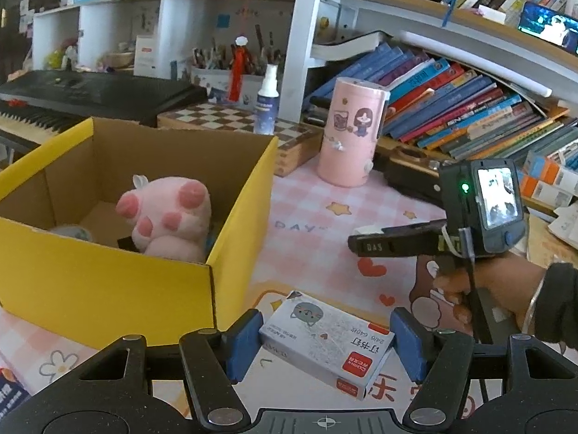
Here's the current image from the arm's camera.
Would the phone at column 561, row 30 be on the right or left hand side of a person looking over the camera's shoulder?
right

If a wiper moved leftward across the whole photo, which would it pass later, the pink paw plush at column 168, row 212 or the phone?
the pink paw plush

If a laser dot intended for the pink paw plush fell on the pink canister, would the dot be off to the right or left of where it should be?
right

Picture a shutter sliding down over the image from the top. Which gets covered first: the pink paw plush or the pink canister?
the pink canister

